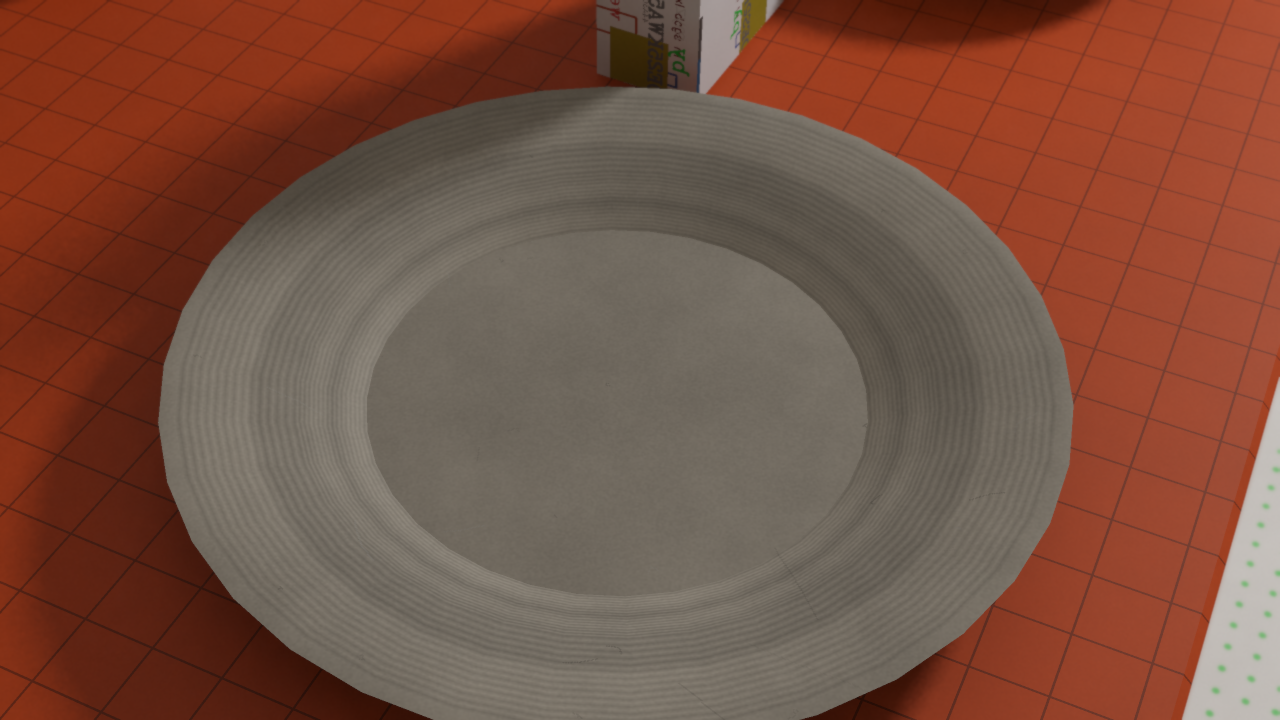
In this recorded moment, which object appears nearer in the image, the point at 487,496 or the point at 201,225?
the point at 487,496

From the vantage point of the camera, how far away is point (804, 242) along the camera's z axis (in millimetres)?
389

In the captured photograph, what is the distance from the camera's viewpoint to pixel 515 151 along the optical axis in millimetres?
404

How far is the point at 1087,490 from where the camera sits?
1.145 feet

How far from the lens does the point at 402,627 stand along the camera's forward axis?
1.011ft

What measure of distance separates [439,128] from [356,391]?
0.078 m

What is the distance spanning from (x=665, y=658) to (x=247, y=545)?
8.1cm

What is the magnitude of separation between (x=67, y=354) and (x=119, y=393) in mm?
18

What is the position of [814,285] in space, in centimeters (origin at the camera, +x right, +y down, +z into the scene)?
(3.9, -1.7, 38.3)

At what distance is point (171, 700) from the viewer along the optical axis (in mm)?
311

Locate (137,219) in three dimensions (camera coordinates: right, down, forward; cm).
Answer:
(-11.8, -3.3, 40.4)

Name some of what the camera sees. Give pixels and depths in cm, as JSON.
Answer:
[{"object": "plate", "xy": [616, 412], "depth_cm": 35.7}]

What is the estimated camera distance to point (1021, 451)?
33.7 centimetres

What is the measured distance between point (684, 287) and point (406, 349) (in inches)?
2.50

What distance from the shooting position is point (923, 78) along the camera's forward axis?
1.466ft

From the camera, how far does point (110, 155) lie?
1.380ft

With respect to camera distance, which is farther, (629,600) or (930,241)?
(930,241)

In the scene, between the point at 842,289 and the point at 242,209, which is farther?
the point at 242,209
